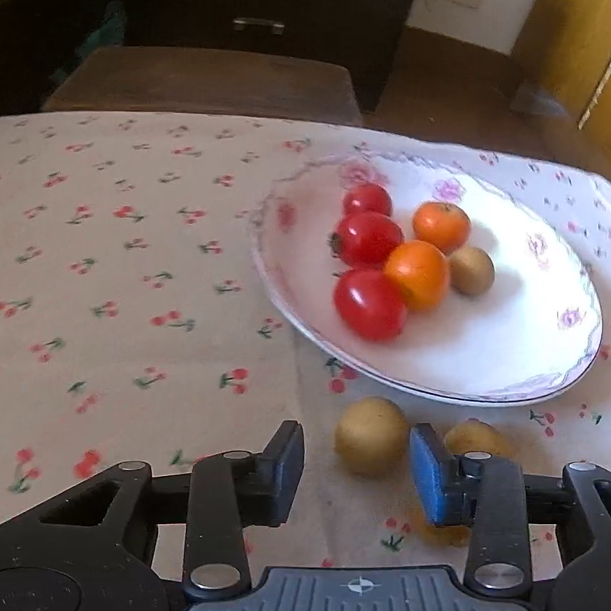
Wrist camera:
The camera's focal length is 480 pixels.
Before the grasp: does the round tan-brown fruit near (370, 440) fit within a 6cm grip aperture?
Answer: yes
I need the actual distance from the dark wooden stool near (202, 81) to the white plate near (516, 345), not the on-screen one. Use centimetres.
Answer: I'd say 34.4cm.
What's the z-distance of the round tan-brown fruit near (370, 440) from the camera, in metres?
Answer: It's roughly 0.171m from the lens.
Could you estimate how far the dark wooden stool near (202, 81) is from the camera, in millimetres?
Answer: Looks like 374mm.
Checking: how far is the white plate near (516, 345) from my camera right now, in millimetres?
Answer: About 239mm from the camera.
